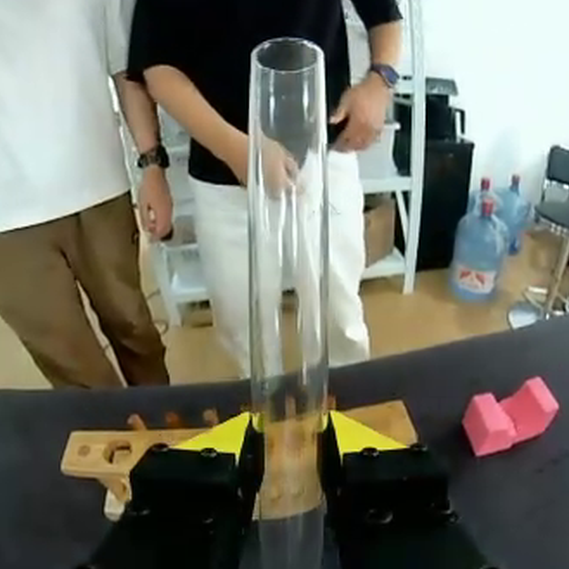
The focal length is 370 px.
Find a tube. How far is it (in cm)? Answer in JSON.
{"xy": [286, 184], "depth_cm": 9.0}
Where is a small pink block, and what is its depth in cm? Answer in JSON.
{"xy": [490, 433], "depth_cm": 25.3}
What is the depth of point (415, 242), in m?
1.640
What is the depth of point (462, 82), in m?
1.681
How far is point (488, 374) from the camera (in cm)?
35.0
